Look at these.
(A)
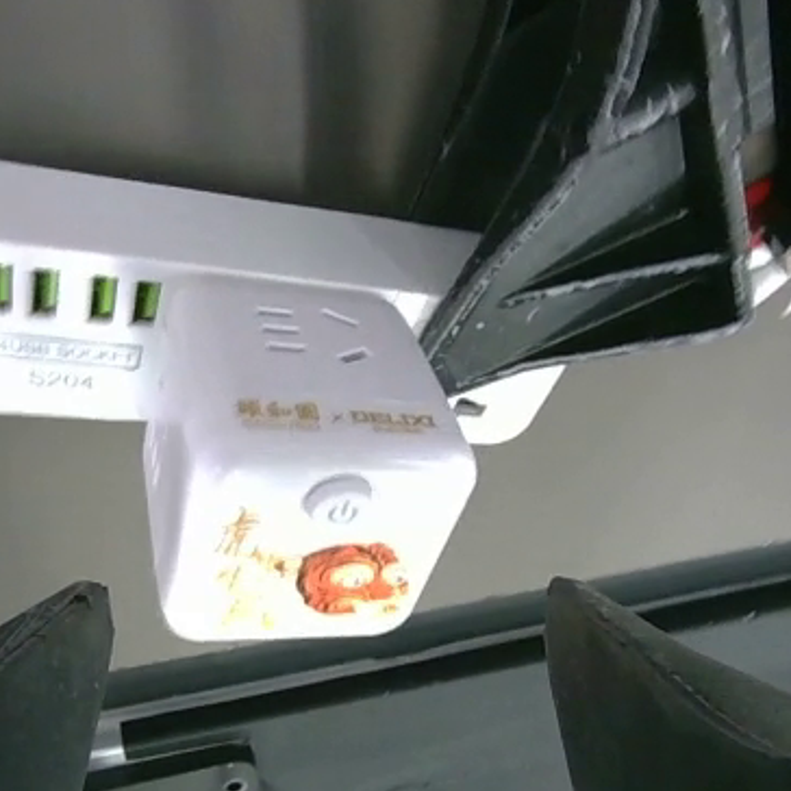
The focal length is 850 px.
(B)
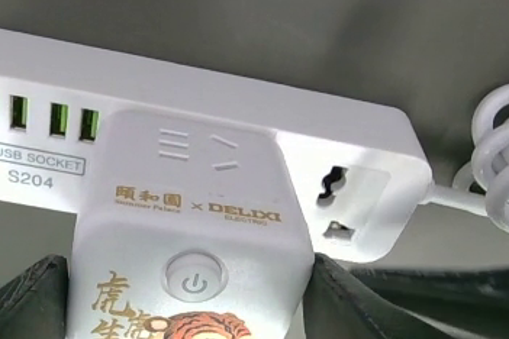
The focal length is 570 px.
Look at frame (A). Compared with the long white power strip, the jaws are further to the right in the image.
